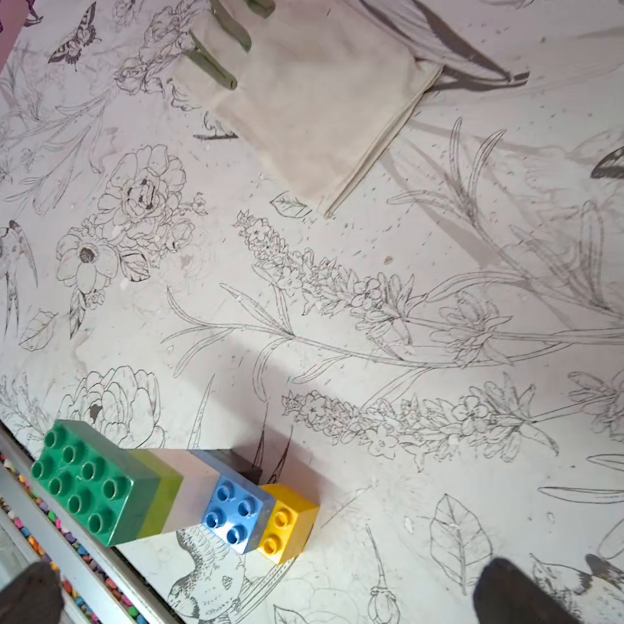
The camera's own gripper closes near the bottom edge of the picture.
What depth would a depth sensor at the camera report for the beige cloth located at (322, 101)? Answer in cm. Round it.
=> 35
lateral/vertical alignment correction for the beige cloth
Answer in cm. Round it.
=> 4 right and 9 up
